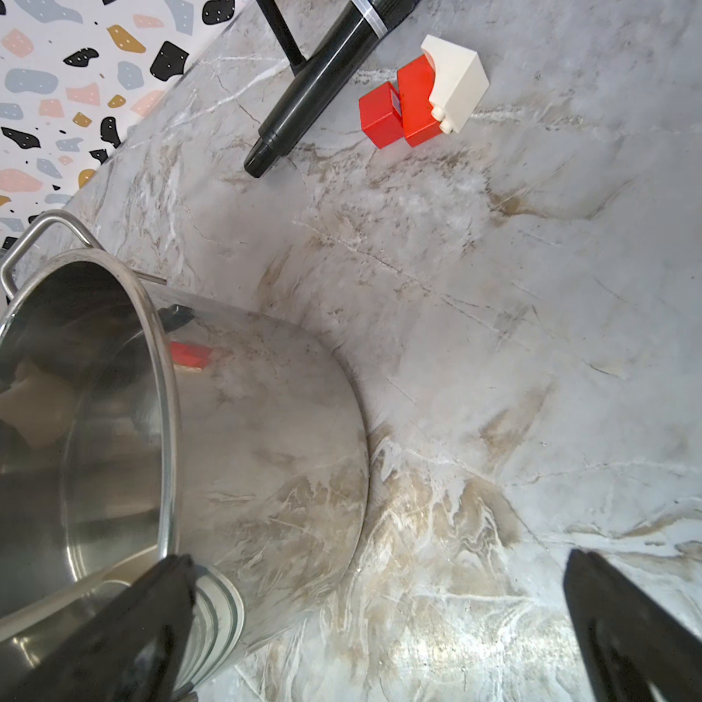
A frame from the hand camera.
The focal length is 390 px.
Prompt: How much approach distance remains between the fingertips and the pot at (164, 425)? Use a full sentence.
Response: Ignoring sideways offset, the pot is ahead of the fingertips along the tool axis by 6.8 cm.

